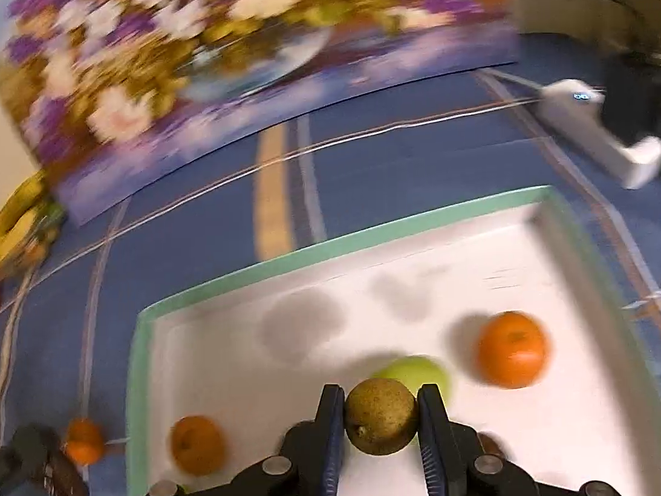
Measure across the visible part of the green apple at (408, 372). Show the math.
Physical span ~ 3.2 cm
Endpoints: (384, 367), (451, 382)
Span in pixels = sqrt((451 - 384)**2 + (382 - 367)**2) = 69 px
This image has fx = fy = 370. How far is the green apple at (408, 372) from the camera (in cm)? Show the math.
Depth = focal length * physical span / span in pixels = 370 * 3.2 / 69 = 17.2 cm
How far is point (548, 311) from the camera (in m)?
0.20
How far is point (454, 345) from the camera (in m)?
0.20
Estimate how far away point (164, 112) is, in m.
0.31
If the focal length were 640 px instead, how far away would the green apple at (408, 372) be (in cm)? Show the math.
Depth = focal length * physical span / span in pixels = 640 * 3.2 / 69 = 29.7 cm
